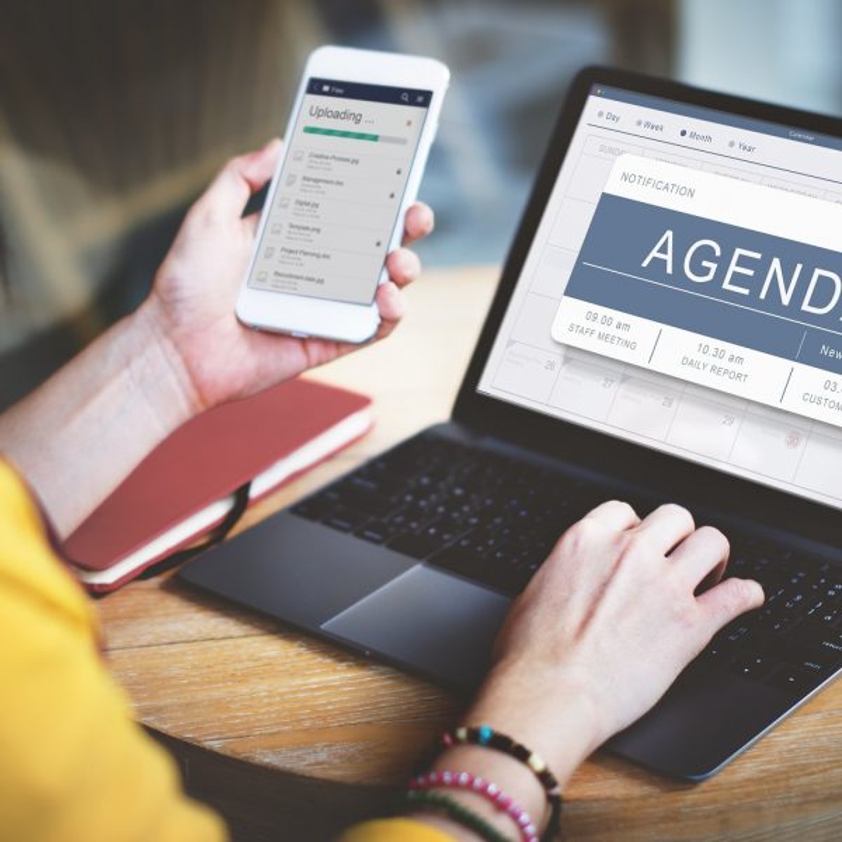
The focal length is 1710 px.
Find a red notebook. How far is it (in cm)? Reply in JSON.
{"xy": [211, 475], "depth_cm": 85.0}
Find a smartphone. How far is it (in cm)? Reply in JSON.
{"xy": [343, 192], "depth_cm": 85.6}
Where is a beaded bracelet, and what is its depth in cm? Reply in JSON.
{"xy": [483, 792], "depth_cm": 63.5}
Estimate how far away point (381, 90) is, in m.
0.86
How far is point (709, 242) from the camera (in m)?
0.81
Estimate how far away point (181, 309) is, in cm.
87.2
